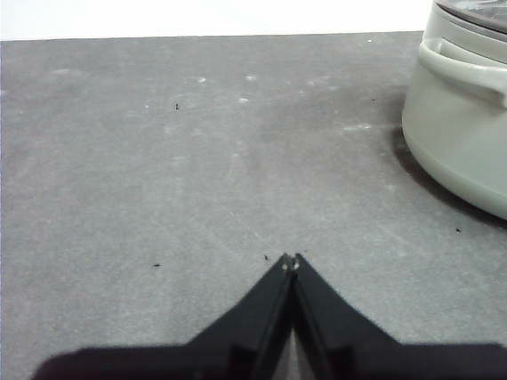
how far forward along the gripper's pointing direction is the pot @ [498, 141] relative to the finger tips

about 0.144 metres

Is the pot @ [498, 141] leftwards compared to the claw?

no

